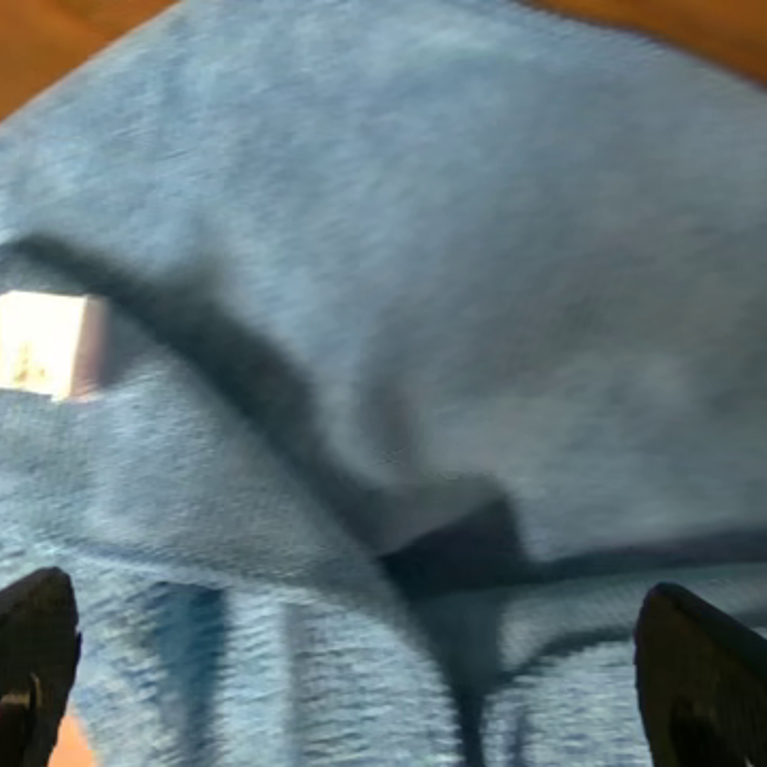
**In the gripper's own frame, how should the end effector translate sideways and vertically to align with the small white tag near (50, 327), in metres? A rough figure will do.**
Move the gripper 0.07 m left and 0.02 m up.

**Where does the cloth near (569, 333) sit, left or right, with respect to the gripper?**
Pretty sure it's right.

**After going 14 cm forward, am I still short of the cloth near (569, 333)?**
no

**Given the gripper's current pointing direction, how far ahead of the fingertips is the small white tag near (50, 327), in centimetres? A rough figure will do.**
The small white tag near (50, 327): 7 cm.

